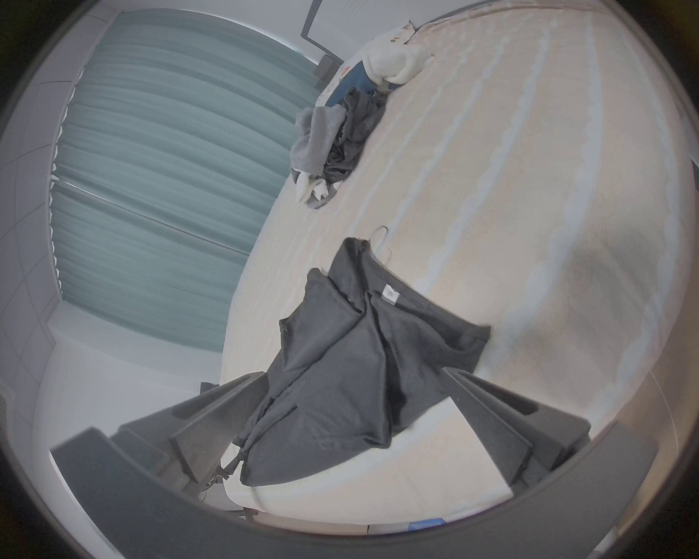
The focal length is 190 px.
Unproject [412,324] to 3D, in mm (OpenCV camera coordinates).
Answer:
(48, 34, 137)

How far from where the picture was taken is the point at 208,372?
1922 mm

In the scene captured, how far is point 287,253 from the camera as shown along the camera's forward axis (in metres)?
0.49

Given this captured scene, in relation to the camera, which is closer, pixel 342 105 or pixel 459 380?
pixel 459 380

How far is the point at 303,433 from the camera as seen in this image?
19.4cm

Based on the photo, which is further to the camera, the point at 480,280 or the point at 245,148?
the point at 245,148

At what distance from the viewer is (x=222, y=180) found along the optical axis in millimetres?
1221

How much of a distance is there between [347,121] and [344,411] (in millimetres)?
448

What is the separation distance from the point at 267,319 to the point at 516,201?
511 mm

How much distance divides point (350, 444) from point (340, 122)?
47.7 cm

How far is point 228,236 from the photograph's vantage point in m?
1.49

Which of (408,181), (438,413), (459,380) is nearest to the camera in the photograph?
(459,380)

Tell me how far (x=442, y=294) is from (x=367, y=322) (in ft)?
0.24

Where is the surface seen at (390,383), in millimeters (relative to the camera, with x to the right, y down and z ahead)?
(32, 80, 134)

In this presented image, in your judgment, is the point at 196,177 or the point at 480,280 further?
the point at 196,177

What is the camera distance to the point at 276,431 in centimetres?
24.9

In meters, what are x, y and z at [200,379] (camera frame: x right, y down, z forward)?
(-1.840, 1.231, 1.800)

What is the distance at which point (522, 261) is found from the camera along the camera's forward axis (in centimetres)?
9.6

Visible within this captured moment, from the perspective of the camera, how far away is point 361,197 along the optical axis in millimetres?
276

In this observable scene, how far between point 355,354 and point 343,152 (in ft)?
1.16

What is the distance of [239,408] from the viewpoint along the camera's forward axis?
0.06 meters

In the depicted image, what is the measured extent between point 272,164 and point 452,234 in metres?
1.60

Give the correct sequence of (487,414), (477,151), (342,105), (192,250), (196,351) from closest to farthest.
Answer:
(487,414), (477,151), (342,105), (192,250), (196,351)
